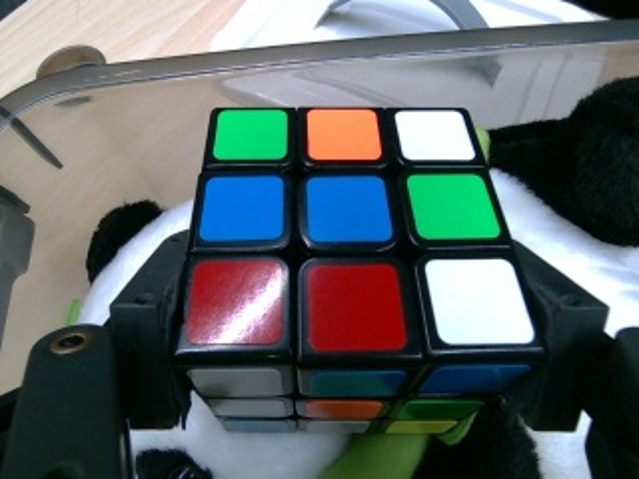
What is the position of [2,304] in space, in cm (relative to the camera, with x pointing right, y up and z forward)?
(-9.0, -1.8, 11.8)

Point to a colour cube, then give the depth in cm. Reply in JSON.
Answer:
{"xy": [358, 248], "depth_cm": 7.8}

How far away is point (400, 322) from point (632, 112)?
9.5cm

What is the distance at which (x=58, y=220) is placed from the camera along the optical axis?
0.145m

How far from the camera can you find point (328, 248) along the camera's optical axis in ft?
0.255

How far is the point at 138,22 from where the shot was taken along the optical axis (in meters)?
0.317

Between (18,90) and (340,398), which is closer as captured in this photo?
(340,398)

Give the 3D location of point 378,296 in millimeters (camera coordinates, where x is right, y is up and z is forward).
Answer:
(10, -10, 73)

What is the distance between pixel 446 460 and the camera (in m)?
0.098

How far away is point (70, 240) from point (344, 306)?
0.402 feet

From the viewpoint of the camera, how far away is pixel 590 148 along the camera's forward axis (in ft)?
0.400

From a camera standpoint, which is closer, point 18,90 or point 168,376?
point 168,376

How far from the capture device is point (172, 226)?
5.92 inches

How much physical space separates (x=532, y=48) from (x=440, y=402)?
0.112 m

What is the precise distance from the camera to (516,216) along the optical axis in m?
0.134

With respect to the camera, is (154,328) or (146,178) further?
(146,178)

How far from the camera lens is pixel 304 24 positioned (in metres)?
0.307
